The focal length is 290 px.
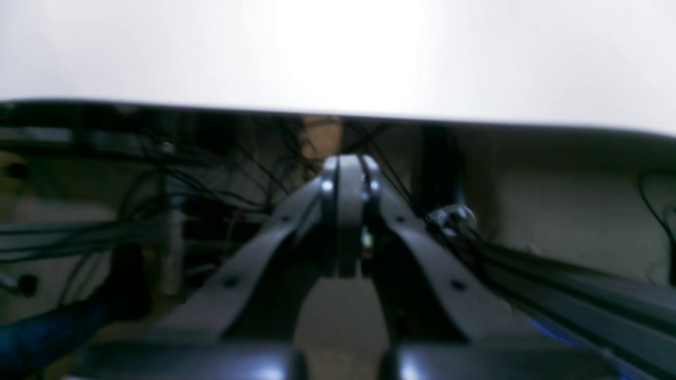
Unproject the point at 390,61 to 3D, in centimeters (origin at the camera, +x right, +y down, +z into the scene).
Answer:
(2.8, -7.8, 17.1)

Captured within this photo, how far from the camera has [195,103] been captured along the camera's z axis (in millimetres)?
184

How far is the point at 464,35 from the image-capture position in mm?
166

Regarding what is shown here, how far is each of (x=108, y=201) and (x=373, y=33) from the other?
1.21 meters

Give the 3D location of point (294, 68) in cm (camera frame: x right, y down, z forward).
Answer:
(-3.0, -7.7, 17.7)

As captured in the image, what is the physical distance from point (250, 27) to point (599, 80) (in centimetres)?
20.7

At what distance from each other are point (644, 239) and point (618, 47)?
1.01 m

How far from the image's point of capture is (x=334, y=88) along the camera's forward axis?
0.570 feet

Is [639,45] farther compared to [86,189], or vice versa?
[86,189]

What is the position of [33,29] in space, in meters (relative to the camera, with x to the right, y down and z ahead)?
(-0.224, -0.118, 0.201)

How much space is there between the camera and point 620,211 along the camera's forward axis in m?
0.83

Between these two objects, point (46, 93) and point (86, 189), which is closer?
point (46, 93)

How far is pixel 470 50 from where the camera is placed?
16.6 cm

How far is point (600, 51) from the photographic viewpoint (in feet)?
0.52

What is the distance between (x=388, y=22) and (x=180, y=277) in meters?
1.00

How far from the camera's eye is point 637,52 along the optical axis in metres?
0.15

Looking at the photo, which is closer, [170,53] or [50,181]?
[170,53]

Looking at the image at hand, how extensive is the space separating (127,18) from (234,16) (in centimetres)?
7.7

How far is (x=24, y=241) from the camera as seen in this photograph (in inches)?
19.19

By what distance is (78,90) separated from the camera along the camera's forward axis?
7.65 inches

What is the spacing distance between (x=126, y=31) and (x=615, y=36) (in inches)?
11.90
